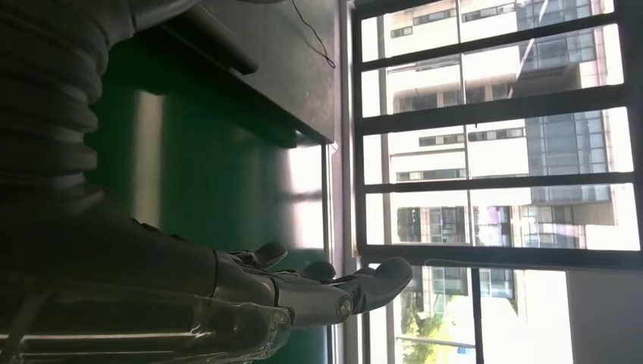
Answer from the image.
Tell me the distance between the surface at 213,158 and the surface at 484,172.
Straight-line distance, the surface at 213,158 to the surface at 484,172: 211 centimeters.
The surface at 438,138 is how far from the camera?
The surface at 438,138 has a depth from the camera of 225 centimeters.
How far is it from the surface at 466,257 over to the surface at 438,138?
The surface at 466,257 and the surface at 438,138 sit about 82 centimeters from each other.
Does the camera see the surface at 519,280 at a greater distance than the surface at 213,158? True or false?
true
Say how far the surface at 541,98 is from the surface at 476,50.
The Euclidean distance from the surface at 541,98 to the surface at 476,50 measures 51 centimeters.
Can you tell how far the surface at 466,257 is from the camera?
The scene depth at the surface at 466,257 is 211 centimeters.
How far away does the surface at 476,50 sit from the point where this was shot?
In camera coordinates, the surface at 476,50 has a depth of 216 centimeters.
